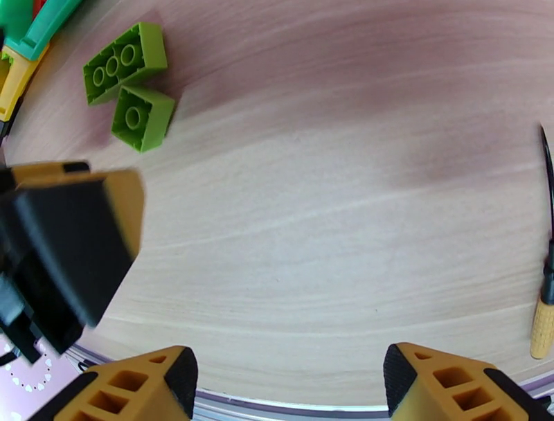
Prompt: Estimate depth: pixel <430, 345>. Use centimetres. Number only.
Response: 16.8

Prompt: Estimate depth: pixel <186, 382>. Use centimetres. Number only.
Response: 8.0

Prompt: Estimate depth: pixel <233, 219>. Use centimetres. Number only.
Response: 17.4

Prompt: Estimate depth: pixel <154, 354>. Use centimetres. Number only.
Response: 7.8

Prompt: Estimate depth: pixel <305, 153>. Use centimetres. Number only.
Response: 14.5

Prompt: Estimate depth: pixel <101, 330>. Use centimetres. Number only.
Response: 32.6

